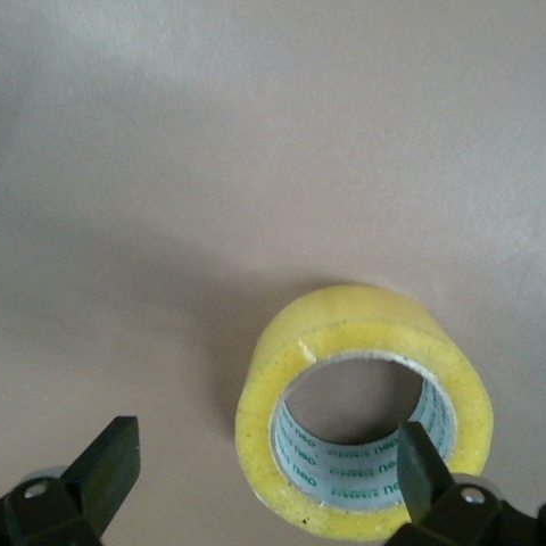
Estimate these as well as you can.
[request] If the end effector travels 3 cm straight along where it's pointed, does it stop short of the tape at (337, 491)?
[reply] Yes.
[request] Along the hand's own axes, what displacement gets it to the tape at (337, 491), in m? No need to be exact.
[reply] right 0.03 / down 0.05 / forward 0.04
